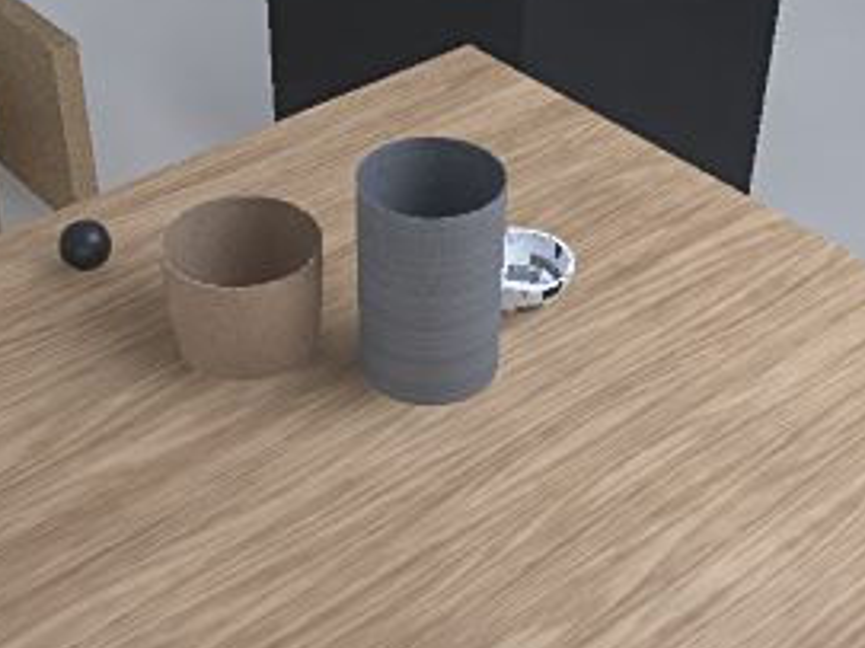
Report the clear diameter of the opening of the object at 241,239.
Roughly 4.3 inches.
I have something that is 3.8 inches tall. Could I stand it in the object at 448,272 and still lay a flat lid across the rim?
Yes.
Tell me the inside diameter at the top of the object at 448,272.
Roughly 3.8 inches.
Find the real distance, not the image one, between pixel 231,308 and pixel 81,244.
Roughly 7.1 inches.
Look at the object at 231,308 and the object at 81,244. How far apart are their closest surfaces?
Roughly 3.2 inches.
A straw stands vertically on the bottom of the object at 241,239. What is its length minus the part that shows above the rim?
Roughly 3.2 inches.
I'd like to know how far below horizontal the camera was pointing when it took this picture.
Roughly 38°.
